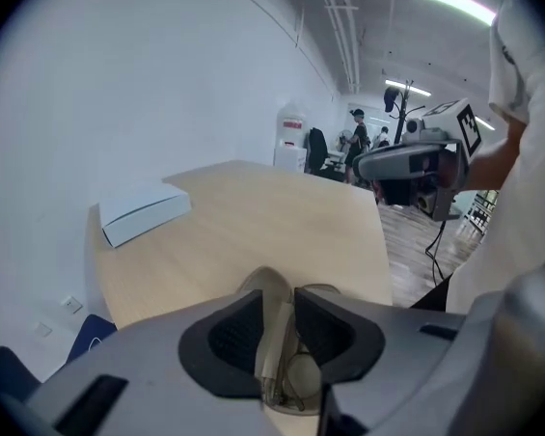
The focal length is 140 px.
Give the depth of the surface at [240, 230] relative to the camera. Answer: 36.1 cm
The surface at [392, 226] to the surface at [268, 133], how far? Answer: 233.0 cm
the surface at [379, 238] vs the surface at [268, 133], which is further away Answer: The surface at [268, 133]
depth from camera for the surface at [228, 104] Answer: 83.9 cm
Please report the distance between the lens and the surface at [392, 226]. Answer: 198.4 cm
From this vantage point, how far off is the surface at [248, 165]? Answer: 96.1 cm
